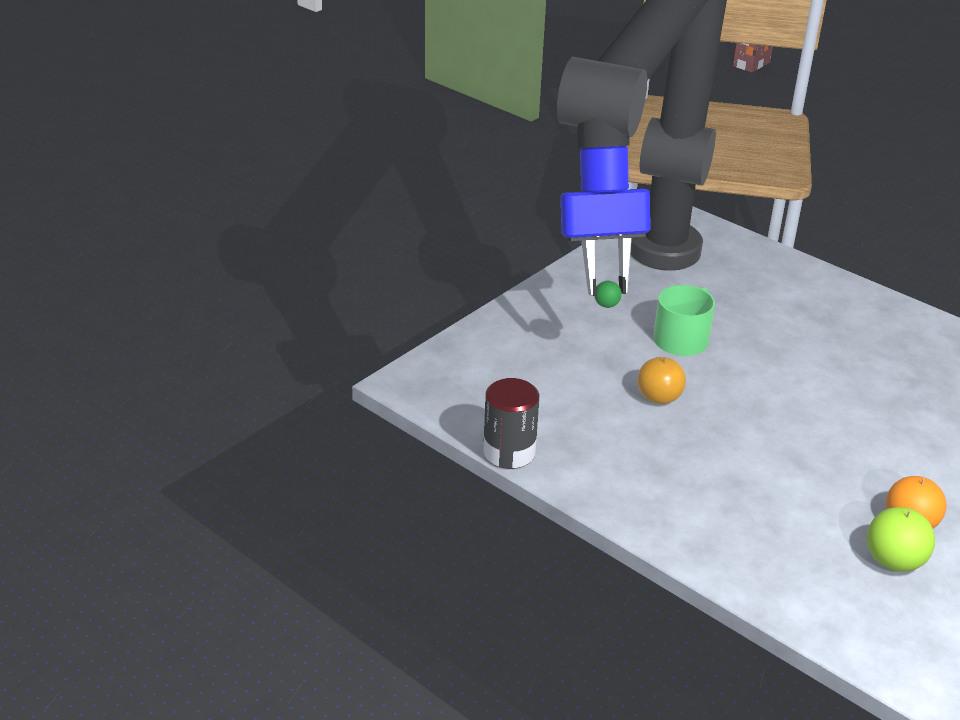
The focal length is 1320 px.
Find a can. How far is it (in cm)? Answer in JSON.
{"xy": [510, 423], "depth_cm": 180.0}
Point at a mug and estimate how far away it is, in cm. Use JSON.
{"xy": [684, 320], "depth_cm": 204.5}
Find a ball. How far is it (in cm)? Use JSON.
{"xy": [608, 294], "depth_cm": 191.5}
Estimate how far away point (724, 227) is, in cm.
240.9
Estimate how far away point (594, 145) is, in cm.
186.6
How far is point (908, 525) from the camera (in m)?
1.674
